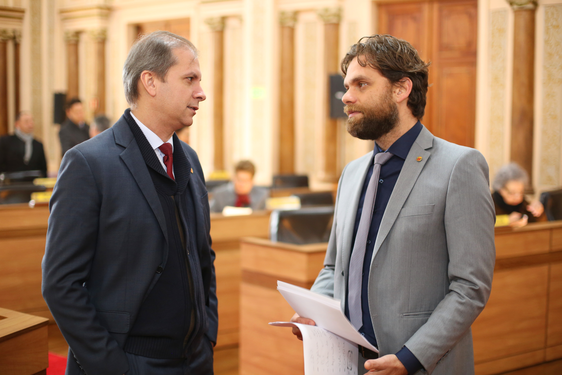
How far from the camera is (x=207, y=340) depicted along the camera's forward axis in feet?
5.07

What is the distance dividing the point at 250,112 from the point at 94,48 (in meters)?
4.19

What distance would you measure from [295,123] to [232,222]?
193 inches

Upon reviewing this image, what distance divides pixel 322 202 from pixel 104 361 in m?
3.96

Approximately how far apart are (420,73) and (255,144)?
7.03 meters

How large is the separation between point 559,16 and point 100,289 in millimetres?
6825

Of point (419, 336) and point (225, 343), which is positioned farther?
point (225, 343)

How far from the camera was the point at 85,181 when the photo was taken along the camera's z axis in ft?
4.15

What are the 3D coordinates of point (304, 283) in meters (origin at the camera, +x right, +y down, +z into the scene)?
(0.12, 0.50, 2.75)

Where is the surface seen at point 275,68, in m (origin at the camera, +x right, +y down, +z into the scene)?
(-0.08, -1.90, 8.34)

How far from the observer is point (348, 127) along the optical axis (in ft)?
4.93

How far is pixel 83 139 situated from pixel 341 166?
150 inches

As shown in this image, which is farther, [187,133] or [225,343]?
[187,133]

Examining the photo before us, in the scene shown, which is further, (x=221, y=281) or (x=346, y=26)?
(x=346, y=26)

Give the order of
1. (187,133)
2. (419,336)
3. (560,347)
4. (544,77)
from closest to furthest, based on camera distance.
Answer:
(419,336)
(560,347)
(187,133)
(544,77)

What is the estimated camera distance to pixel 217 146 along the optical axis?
907 centimetres

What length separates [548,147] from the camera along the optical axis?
6590mm

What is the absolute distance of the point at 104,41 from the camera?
34.4 ft

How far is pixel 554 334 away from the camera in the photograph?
331cm

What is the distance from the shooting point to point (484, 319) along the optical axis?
9.89 feet

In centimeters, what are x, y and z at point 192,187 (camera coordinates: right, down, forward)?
(-26, 0, 152)

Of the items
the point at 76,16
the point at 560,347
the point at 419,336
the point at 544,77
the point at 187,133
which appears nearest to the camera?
the point at 419,336

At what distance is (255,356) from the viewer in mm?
3012
